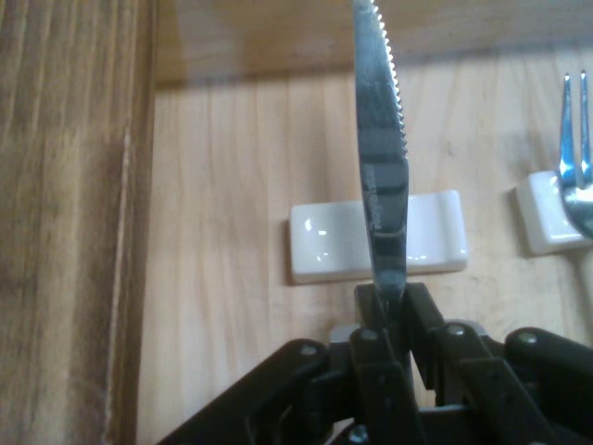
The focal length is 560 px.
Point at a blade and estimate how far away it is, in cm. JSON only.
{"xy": [380, 118], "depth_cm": 16.2}
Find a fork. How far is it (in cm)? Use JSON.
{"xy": [575, 180], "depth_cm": 22.3}
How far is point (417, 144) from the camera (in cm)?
25.7
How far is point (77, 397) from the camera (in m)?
0.138
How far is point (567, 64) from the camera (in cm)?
26.2
